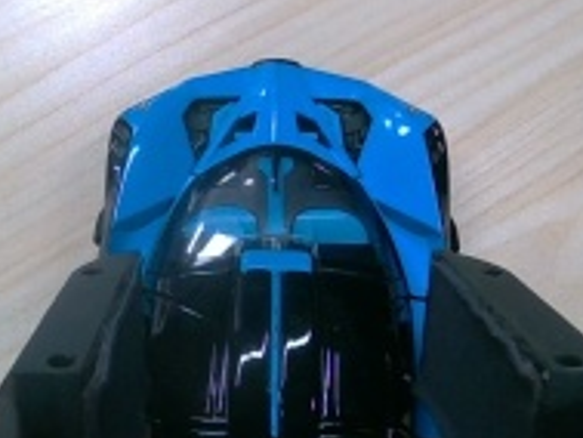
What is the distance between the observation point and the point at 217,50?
0.178 meters

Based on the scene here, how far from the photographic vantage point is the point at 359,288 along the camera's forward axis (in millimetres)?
96

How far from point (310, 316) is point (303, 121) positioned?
5.4 cm

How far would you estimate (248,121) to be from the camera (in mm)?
135

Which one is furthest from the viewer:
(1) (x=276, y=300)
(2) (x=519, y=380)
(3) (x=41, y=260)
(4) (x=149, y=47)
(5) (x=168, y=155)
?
(4) (x=149, y=47)

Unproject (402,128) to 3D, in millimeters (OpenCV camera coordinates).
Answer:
(20, -17, 128)

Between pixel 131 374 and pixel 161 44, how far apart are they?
0.119m

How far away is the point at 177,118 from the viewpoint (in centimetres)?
13.4

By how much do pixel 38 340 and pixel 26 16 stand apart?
0.137 meters

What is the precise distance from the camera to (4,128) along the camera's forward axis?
0.161m

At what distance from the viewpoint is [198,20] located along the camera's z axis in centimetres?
18.3

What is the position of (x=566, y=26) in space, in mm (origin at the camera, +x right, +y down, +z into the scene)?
(72, -51, 189)

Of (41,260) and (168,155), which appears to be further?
(41,260)

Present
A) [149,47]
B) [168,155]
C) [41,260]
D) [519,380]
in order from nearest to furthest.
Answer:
[519,380] < [168,155] < [41,260] < [149,47]

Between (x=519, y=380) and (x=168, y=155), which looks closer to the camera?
(x=519, y=380)

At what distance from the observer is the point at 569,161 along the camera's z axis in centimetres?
16.6

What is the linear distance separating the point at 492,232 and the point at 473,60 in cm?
5.1

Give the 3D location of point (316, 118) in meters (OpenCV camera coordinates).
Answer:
(0.004, -0.019, 0.133)

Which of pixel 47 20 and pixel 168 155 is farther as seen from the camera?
pixel 47 20

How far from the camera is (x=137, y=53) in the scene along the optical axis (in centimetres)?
17.6

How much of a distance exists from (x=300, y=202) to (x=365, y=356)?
28mm

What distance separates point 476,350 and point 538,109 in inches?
4.33

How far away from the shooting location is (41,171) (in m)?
0.156
